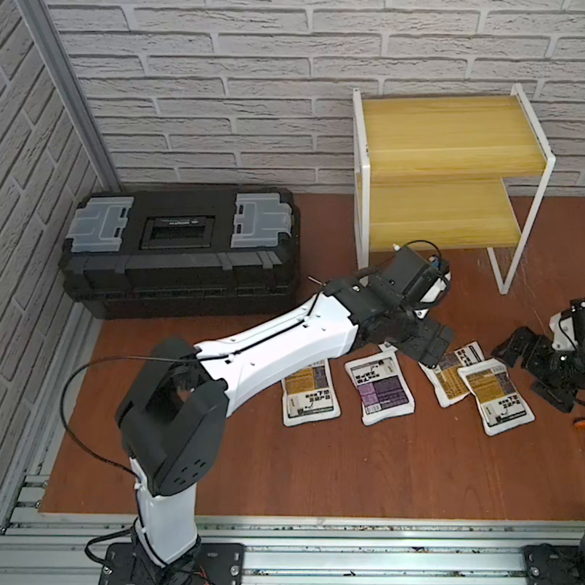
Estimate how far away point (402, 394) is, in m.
0.92
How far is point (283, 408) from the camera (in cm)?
90.8
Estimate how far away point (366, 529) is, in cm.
82.6
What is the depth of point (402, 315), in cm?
70.6
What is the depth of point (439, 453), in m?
0.87
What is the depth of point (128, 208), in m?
0.97
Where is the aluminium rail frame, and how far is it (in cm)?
(437, 577), 76.5 cm
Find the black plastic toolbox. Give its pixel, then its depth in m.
(126, 252), 0.904 m
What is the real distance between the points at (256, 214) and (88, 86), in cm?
44.0
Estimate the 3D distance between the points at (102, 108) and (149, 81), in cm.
12.8
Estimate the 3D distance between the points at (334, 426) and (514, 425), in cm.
30.7
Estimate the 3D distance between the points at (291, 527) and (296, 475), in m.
0.08
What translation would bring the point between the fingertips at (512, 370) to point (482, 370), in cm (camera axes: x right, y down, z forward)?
-3.8, 1.1, 4.8
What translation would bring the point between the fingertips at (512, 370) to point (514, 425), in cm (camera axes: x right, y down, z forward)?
0.5, 9.4, 0.5
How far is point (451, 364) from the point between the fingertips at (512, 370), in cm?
11.2
